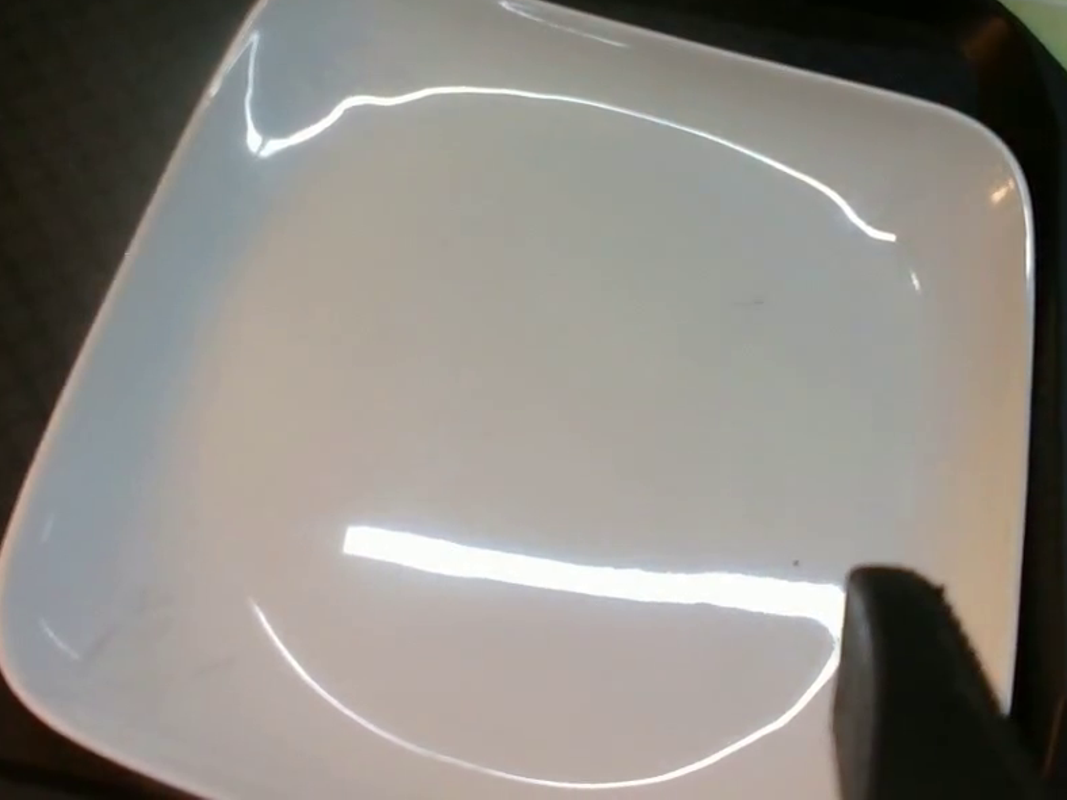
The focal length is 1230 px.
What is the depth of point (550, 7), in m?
0.380
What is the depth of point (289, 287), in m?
0.340
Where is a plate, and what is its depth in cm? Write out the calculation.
Location: (553, 364)
Opposite edges: (95, 323), (1020, 569)
Apparent span = √((1020 - 95)² + (569 - 323)²) = 957 px
Real span ≈ 24.6 cm
Depth = focal length · real span / apparent span = 1230 · 24.6 / 957 = 31.6 cm
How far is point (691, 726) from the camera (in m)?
0.301
